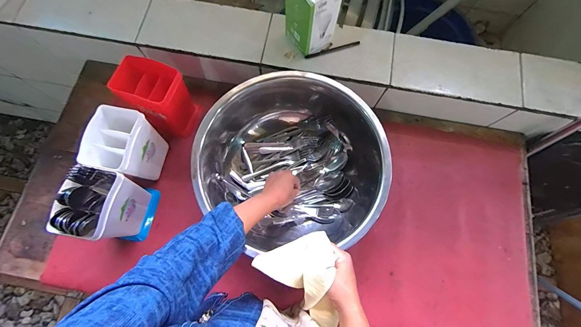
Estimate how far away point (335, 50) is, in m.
0.625
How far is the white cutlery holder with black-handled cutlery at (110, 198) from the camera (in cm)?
52.7
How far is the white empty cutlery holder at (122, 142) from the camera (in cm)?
56.5
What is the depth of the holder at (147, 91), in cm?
60.1
